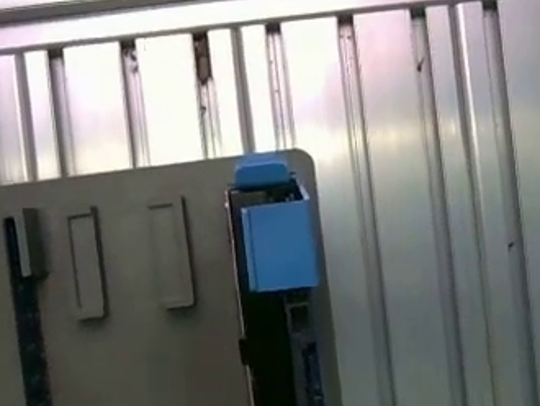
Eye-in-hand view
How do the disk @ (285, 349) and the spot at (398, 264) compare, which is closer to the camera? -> Comparing the disk @ (285, 349) with the spot at (398, 264), the nearer to the camera is the disk @ (285, 349).
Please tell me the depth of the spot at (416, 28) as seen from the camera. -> The distance from the camera to the spot at (416, 28) is 369 millimetres.
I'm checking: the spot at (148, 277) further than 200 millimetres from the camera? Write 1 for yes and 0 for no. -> 1
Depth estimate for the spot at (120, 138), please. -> In camera coordinates, the spot at (120, 138) has a depth of 358 millimetres.
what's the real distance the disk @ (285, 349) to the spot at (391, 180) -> The Euclidean distance from the disk @ (285, 349) to the spot at (391, 180) measures 181 millimetres.
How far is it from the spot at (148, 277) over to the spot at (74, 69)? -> Measured in 3D, the distance from the spot at (148, 277) to the spot at (74, 69) is 121 millimetres.
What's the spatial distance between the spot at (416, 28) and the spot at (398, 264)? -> Between the spot at (416, 28) and the spot at (398, 264), the distance is 132 millimetres.
